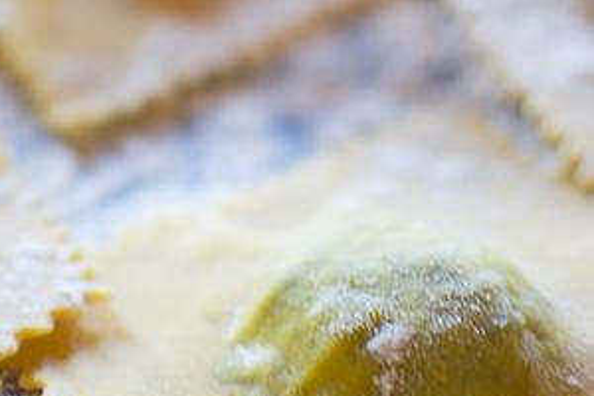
Can you tell how far the green filling mound located at (400, 359) is from the camera in centimeters? Just the number.
=> 25.4
Distance between the green filling mound located at (400, 359) and the surface at (398, 119) please
In centimeters, please. Just the number.
=> 5.4
Which of these two is further from the camera: the surface at (272, 99), the surface at (292, 309)?
=> surface at (272, 99)
What's the camera's distance to the surface at (398, 119) in centimeters? Just the number.
=> 30.3
How far away from the viewer does the surface at (80, 84) sit in centimeters? Just the number.
=> 30.5
Between the surface at (272, 99) and the surface at (80, 84), what's the distance in centimeters? Just the number.
=> 2.2
